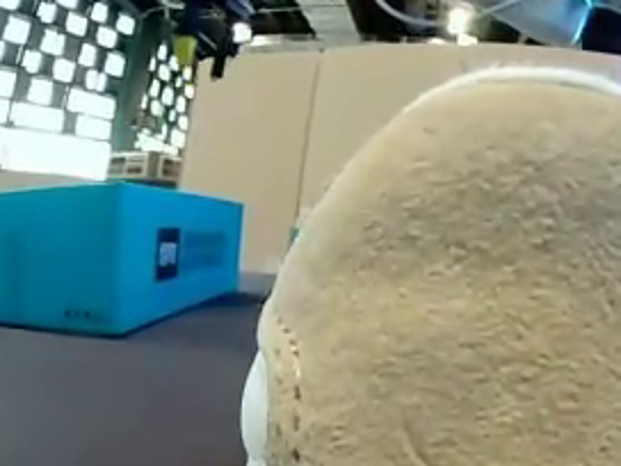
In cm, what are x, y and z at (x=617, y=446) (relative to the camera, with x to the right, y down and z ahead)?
(3.0, 2.1, 3.8)

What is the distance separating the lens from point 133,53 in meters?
6.14

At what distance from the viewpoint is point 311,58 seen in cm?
258.3

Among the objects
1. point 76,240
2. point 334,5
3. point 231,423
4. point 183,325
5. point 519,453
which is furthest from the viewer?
point 334,5

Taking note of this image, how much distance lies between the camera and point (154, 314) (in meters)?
0.50

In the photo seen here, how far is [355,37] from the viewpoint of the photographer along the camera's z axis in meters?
5.74

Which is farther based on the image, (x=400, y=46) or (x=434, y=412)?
(x=400, y=46)

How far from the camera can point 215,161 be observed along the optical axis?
2.77m

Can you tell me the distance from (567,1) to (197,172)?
242.2 cm

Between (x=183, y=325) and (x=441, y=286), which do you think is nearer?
(x=441, y=286)

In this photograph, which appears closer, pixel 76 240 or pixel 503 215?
pixel 503 215

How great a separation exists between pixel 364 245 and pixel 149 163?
14.517ft

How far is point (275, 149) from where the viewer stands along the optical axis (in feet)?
8.64

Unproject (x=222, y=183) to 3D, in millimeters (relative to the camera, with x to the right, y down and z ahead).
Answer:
(-511, -291, 2747)

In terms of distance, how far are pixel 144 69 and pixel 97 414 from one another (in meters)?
6.73

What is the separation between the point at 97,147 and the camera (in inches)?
236.18

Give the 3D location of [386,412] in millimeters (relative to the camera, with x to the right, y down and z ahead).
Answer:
(7, 18, 47)

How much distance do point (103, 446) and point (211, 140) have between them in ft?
8.87

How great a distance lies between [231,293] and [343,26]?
5517 mm

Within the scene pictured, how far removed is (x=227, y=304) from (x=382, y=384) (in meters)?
0.60

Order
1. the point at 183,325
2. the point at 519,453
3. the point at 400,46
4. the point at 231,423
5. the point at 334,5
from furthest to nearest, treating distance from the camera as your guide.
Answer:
1. the point at 334,5
2. the point at 400,46
3. the point at 183,325
4. the point at 231,423
5. the point at 519,453

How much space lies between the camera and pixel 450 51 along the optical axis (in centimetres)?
227.5

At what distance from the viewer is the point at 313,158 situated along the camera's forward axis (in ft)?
8.36
